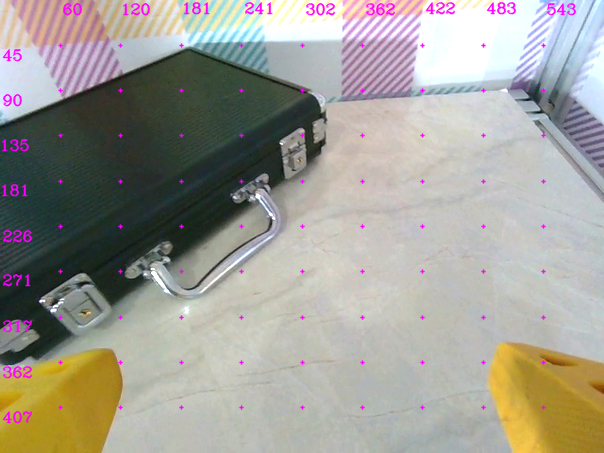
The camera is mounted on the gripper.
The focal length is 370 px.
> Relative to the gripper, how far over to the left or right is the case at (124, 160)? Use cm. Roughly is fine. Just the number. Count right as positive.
-13
